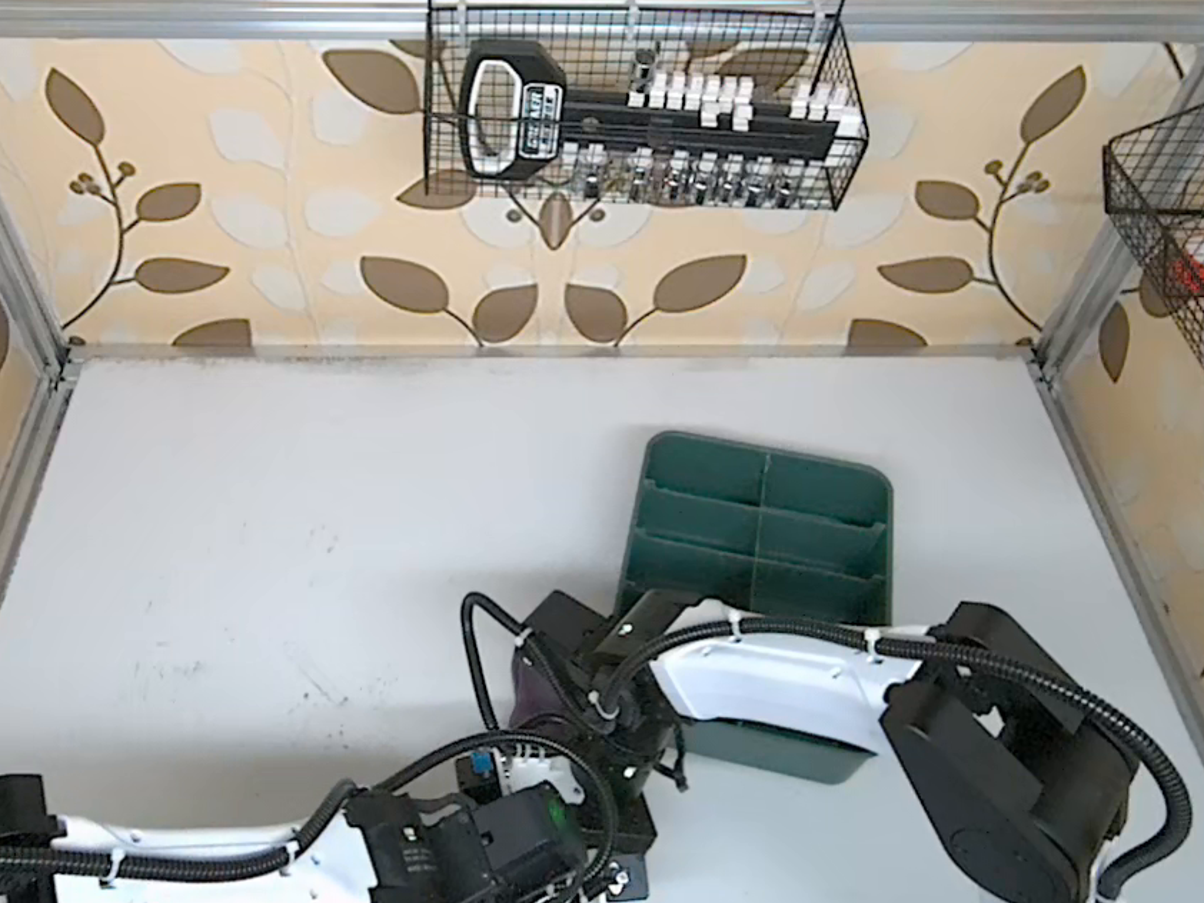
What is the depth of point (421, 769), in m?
0.70
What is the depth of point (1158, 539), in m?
1.08
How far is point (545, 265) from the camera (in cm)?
116.9
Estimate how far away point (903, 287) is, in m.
1.20
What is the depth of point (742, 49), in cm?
95.1
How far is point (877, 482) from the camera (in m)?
1.01
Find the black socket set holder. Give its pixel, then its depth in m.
(677, 137), 0.846 m
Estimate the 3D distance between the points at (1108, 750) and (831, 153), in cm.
52.0
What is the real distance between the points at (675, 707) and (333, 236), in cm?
67.9
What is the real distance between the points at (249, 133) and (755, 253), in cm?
55.3
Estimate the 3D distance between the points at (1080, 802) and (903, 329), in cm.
83.2
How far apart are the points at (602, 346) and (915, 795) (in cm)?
80.3
